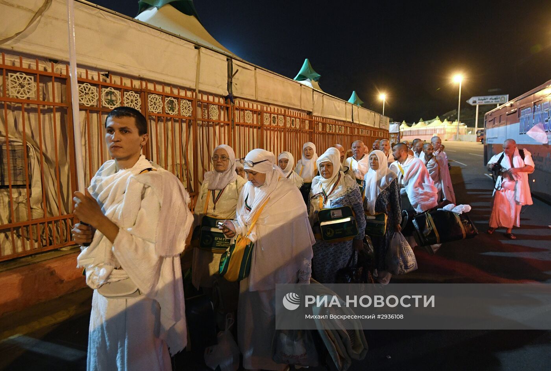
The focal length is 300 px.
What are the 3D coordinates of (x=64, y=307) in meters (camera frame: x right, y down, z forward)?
(-2.30, 1.33, 3.27)

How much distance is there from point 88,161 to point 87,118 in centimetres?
56

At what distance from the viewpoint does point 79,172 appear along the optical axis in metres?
1.35

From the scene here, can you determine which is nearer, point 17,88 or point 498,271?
point 17,88

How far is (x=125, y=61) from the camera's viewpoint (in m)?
4.14

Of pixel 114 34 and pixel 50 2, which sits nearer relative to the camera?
pixel 50 2

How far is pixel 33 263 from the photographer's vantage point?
3.25 m

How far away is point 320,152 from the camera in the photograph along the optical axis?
9.24m

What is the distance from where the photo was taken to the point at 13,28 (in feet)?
10.2

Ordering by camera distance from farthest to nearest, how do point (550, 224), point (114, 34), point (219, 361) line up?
1. point (550, 224)
2. point (114, 34)
3. point (219, 361)

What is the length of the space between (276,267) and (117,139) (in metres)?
1.49

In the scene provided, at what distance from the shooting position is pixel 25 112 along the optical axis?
3342 millimetres

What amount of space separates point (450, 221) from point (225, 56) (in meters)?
4.87

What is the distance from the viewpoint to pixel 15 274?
3041 millimetres

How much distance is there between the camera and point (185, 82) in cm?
505

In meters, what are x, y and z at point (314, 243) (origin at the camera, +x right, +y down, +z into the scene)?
(0.34, 0.50, 2.59)

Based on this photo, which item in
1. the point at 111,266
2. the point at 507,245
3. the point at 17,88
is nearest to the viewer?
the point at 111,266

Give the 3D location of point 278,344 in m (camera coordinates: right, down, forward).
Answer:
(0.02, 1.17, 2.20)

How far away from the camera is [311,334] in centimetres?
216

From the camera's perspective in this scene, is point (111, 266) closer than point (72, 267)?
Yes

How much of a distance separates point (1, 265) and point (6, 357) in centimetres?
105

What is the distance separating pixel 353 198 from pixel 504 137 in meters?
14.2

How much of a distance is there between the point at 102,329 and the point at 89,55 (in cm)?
347
